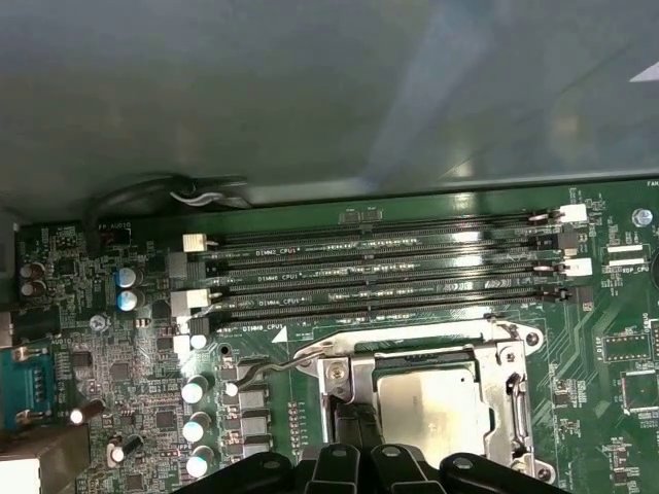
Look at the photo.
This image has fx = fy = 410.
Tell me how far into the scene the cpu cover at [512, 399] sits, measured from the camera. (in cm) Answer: About 16.2 cm.
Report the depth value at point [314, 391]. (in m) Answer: About 0.166 m.
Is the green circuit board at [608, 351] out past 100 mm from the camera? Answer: Yep.
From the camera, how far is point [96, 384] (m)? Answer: About 0.164 m.
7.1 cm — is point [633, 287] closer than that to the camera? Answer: Nope.
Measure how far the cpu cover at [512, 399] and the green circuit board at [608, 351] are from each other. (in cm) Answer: About 4.8 cm.
